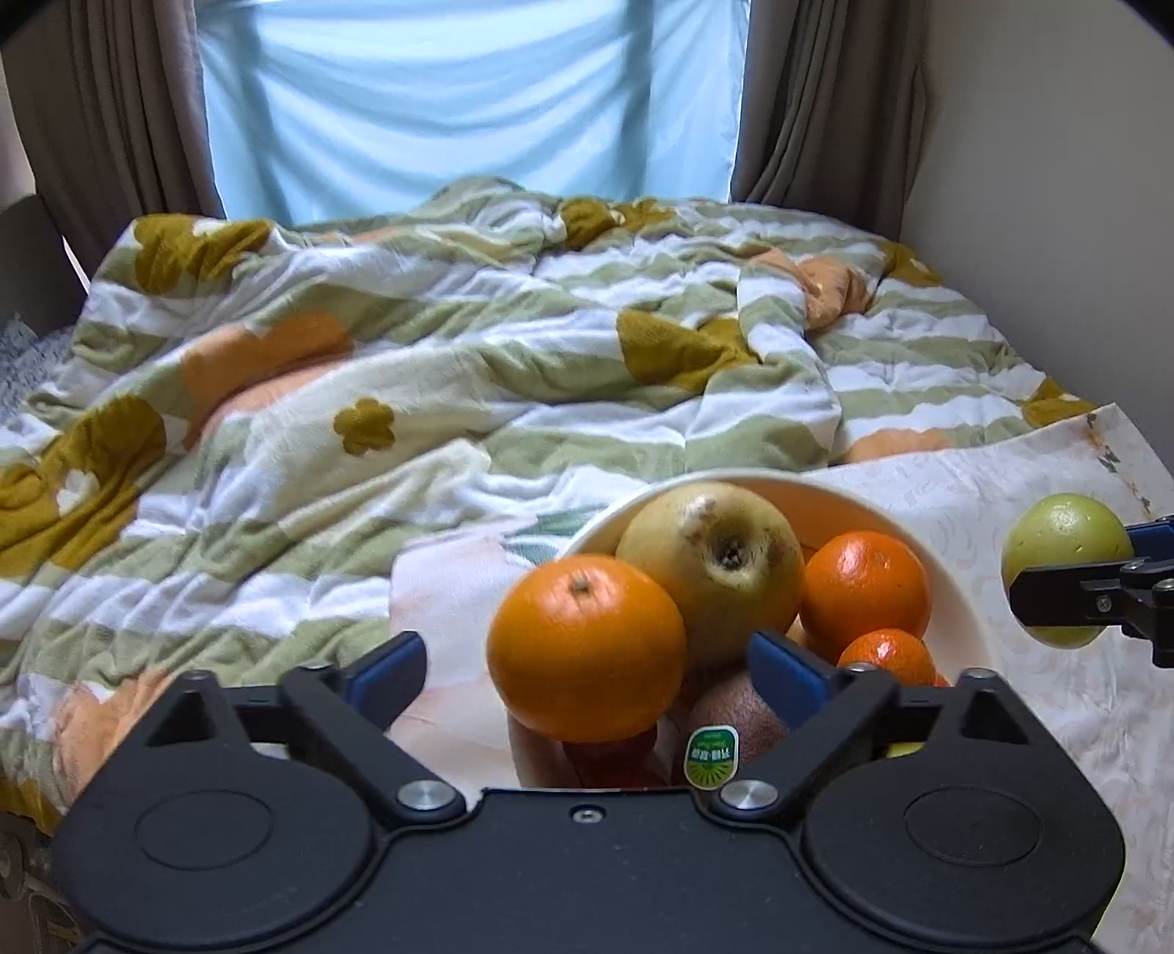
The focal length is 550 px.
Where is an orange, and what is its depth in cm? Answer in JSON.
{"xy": [587, 646], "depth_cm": 13.6}
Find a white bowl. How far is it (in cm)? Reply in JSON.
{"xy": [946, 580], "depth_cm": 19.9}
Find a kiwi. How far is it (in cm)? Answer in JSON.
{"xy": [734, 716], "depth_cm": 15.4}
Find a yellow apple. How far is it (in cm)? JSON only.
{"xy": [715, 558], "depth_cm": 17.3}
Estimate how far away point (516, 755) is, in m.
0.155
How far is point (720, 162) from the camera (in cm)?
120.5
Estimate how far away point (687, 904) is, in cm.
4.5
